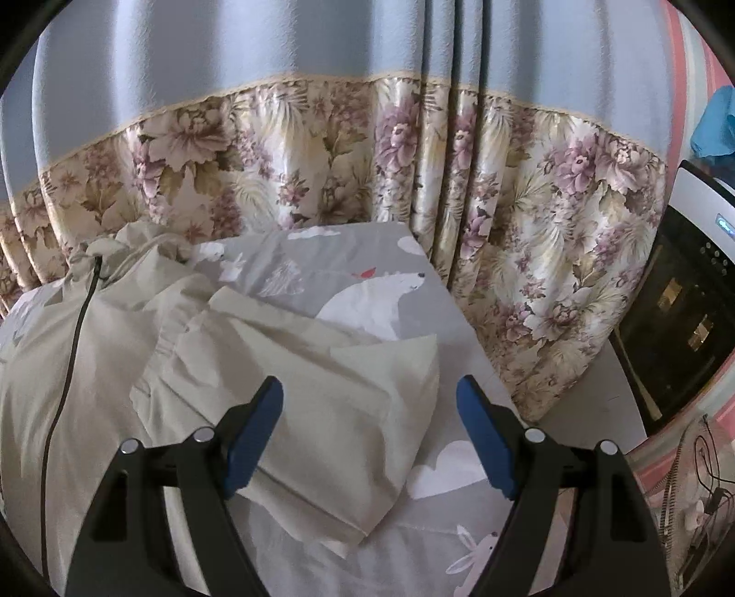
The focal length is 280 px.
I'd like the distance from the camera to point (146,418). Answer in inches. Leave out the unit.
5.7
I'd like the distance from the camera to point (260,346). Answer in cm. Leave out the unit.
21.1
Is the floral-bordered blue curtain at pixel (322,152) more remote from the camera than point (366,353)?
yes
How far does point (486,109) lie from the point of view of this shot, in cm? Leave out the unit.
36.6
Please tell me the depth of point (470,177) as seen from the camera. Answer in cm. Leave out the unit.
45.9
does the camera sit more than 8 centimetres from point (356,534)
yes
